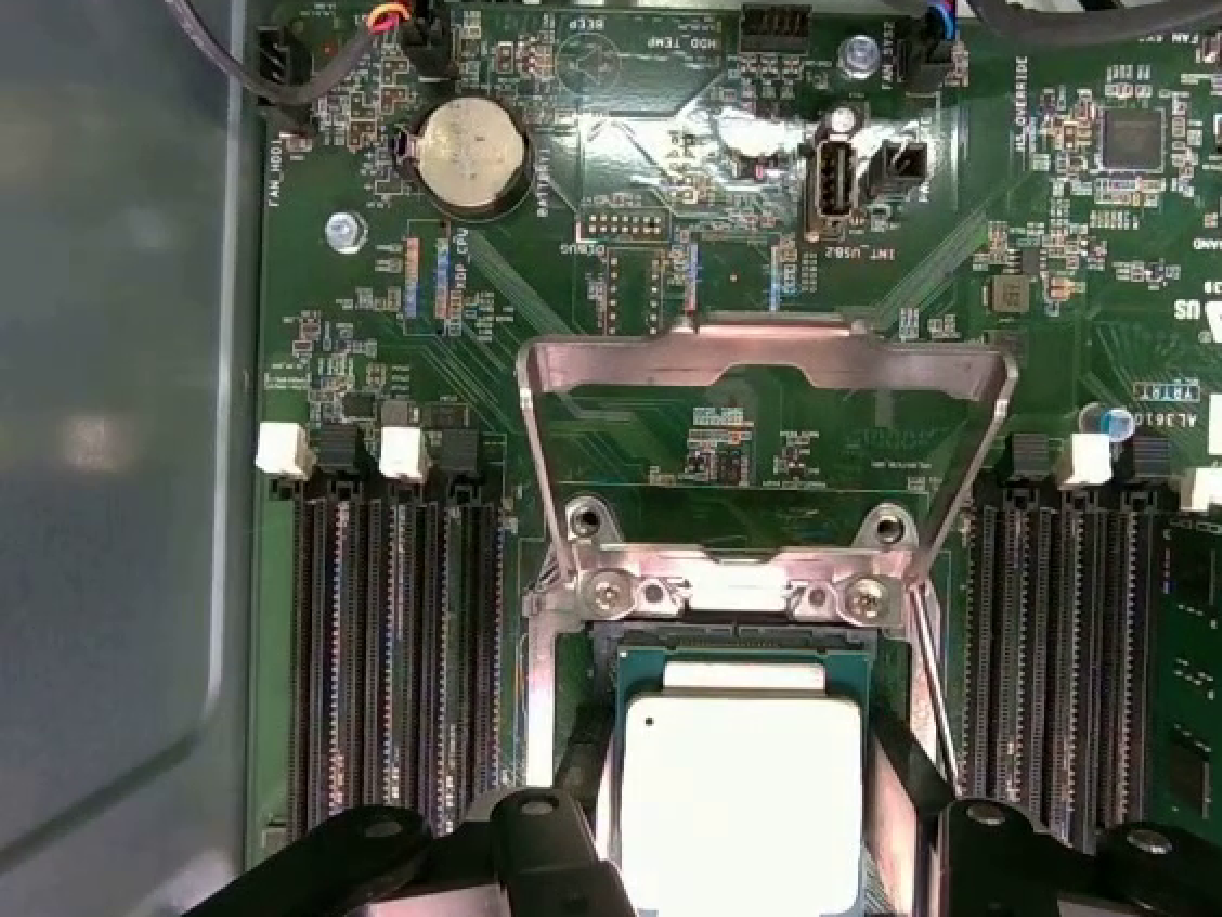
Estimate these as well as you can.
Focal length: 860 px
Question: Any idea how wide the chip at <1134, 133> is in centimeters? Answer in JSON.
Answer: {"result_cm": 1.1}

